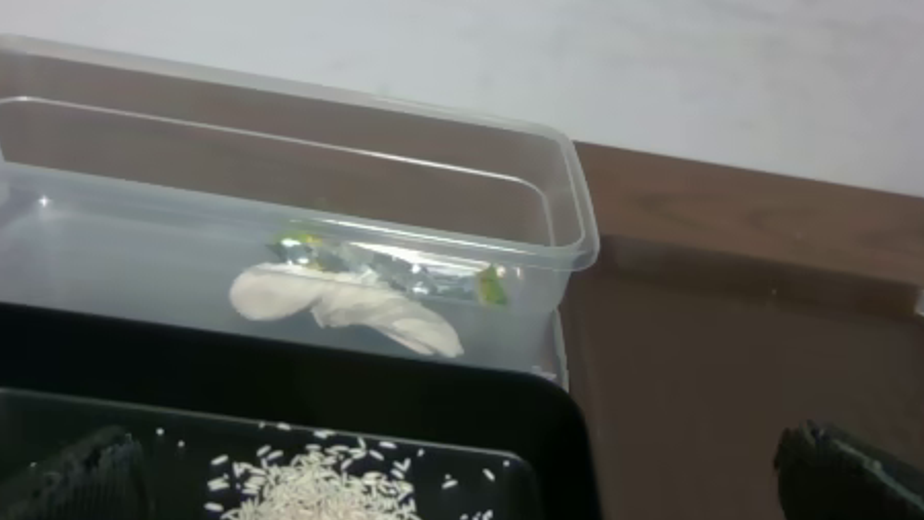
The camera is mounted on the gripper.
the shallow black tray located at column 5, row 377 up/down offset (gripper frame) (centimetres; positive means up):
-11.2
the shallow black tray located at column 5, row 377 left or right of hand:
left
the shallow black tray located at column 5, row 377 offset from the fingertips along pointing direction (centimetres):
15.4
